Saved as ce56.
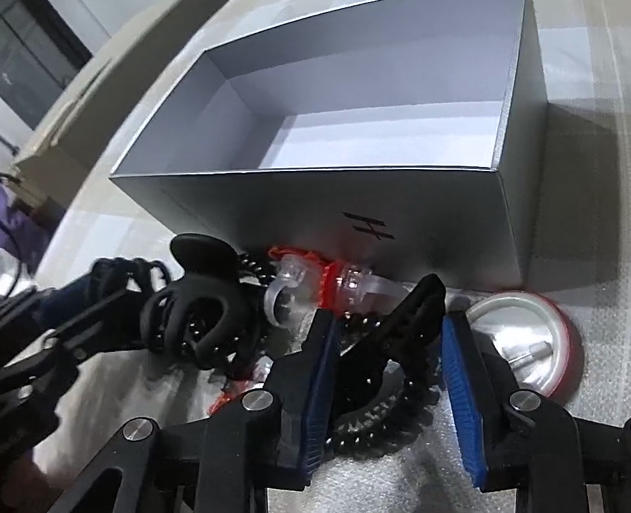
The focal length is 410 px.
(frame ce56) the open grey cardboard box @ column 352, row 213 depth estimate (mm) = 119
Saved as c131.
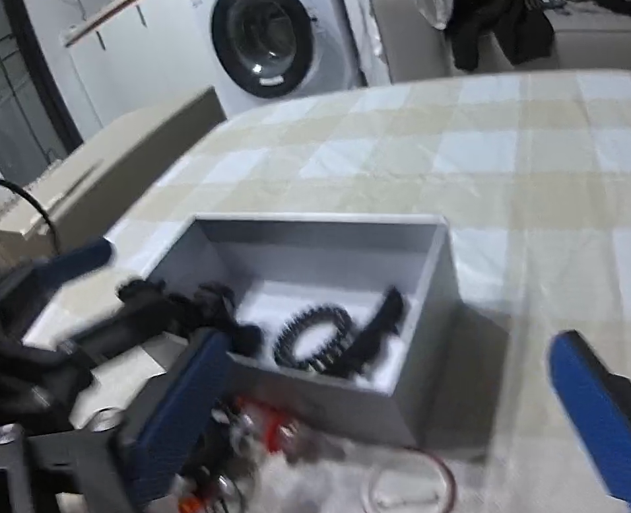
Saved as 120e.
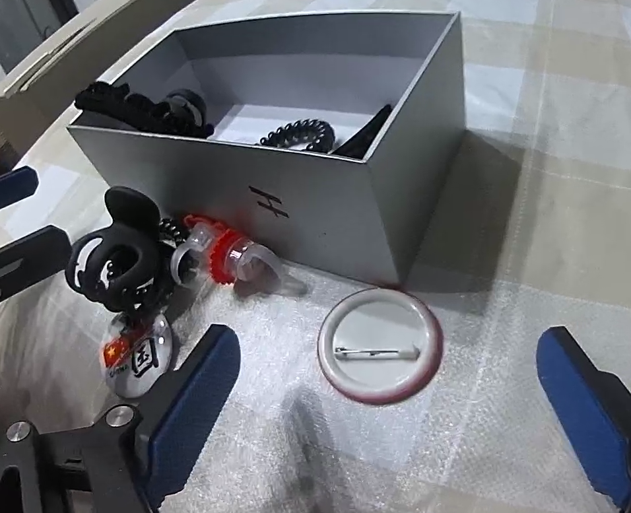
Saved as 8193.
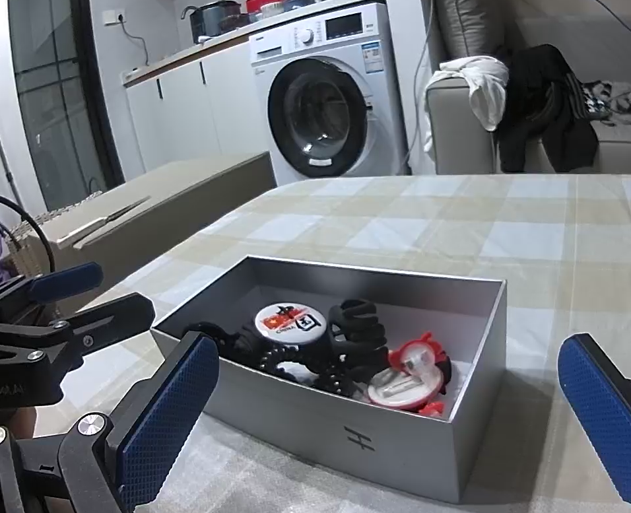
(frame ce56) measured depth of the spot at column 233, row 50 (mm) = 206
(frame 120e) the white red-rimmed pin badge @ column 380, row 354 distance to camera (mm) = 136
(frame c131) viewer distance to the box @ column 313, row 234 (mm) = 245
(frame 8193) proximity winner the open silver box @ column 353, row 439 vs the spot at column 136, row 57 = open silver box @ column 353, row 439
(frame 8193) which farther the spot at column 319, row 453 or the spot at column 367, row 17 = spot at column 367, row 17
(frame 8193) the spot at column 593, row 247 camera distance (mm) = 301
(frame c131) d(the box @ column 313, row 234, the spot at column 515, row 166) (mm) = 189
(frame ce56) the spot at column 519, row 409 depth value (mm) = 70
